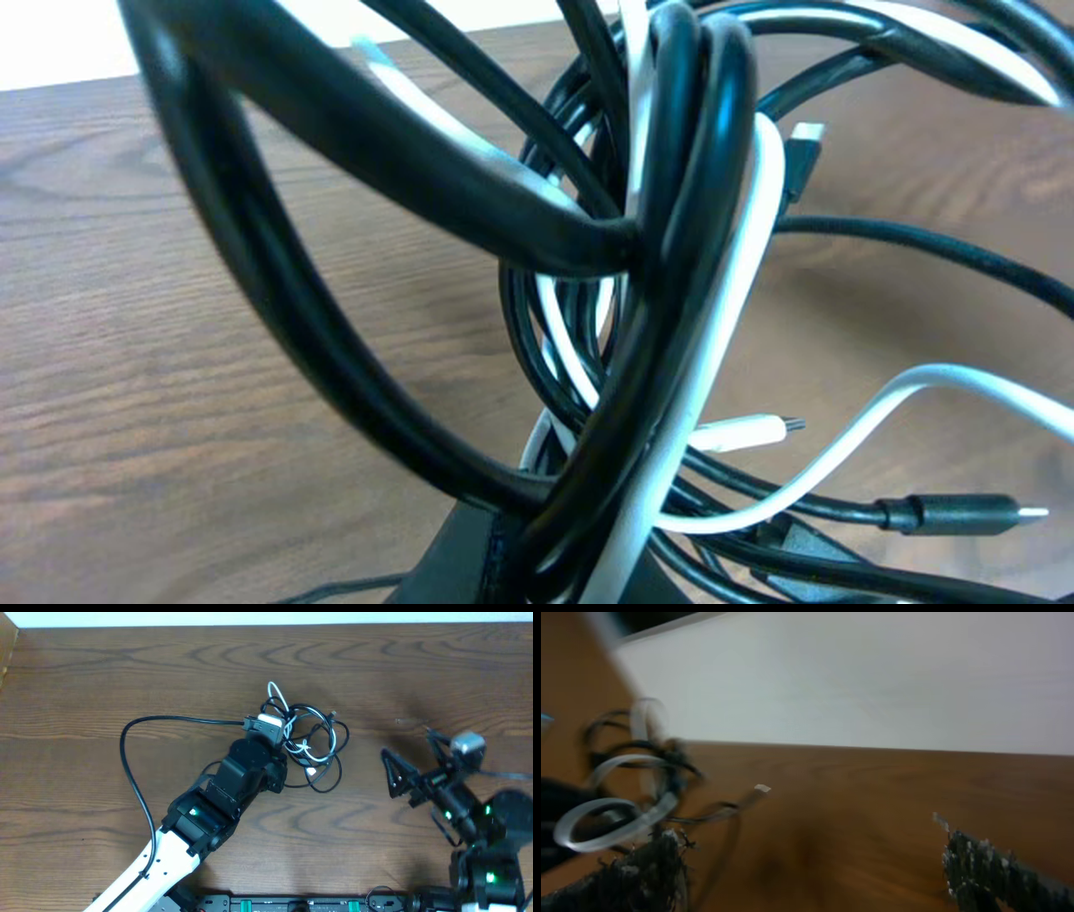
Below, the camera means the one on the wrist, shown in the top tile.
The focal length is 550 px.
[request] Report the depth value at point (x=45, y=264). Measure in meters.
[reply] Approx. 0.351 m.
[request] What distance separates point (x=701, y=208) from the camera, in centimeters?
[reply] Approx. 5.8 cm.
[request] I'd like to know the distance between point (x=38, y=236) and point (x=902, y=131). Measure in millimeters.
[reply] Approx. 728 mm.
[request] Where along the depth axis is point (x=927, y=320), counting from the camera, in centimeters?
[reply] Approx. 42.0 cm.
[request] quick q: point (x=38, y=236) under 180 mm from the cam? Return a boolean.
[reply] False
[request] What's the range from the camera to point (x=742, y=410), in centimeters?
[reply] Approx. 36.2 cm.
